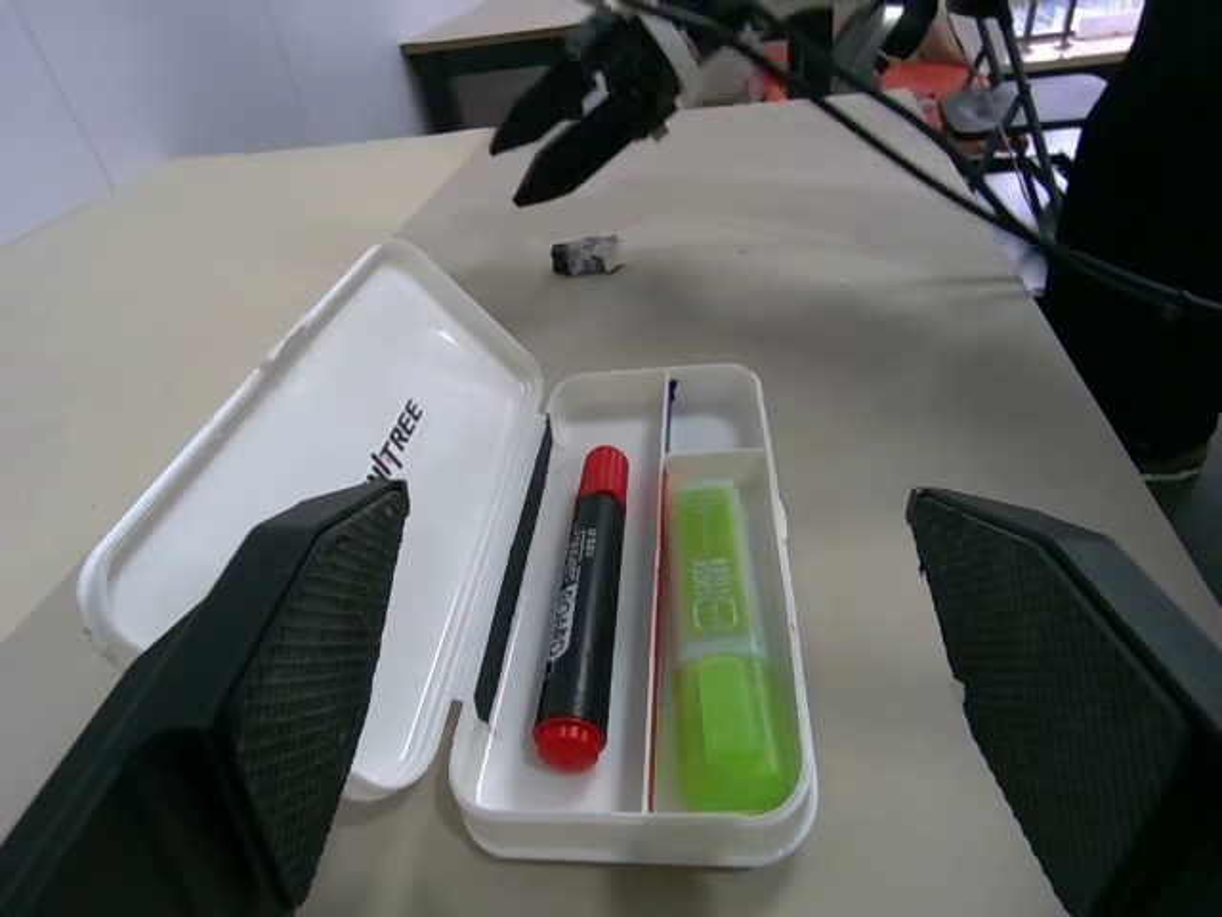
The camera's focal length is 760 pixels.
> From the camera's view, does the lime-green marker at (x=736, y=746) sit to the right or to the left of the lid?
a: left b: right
b: right
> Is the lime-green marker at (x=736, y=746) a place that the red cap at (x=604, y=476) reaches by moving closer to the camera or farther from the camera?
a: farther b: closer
b: closer
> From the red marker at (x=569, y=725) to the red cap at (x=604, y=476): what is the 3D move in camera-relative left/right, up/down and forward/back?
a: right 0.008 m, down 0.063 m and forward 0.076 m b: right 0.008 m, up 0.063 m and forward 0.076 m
b: right 0.008 m, up 0.063 m and forward 0.076 m
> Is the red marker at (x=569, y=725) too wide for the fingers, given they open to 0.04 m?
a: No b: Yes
a: No
